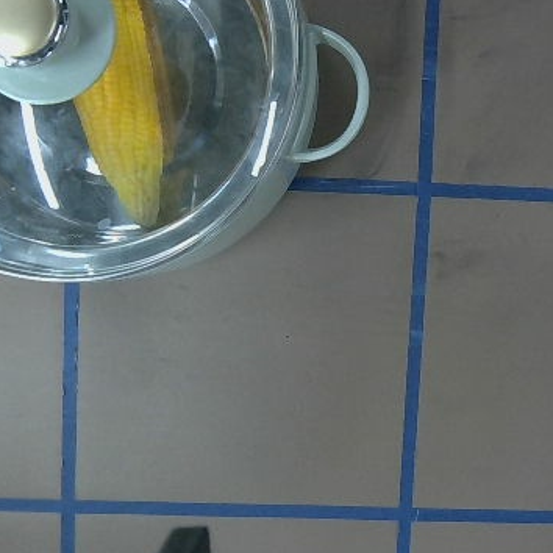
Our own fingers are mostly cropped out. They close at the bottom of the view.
1. From the tips of the fingers, how far forward along the approach axis is the lid at (24, 13)? Use m. No need to be exact. Answer in JSON.
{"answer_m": 0.15}
2. You're trying to reach the lid at (24, 13). Move left or right? Answer in JSON.
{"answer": "left"}
3. To center the gripper's aim on the lid at (24, 13), which vertical direction in the camera picture? Answer in JSON.
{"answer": "up"}
